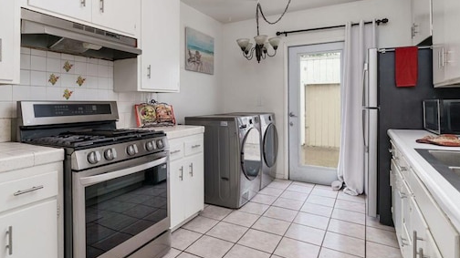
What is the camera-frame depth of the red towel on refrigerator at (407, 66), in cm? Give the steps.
Opposite edges: (406, 46), (406, 87)
Real span across the view ≈ 36.6 cm
Span in pixels = 87 − 46 = 41 px
Focal length ≈ 280 px
Distance from the camera = focal length × real span / span in pixels = 280 × 36.6 / 41 = 250.0 cm
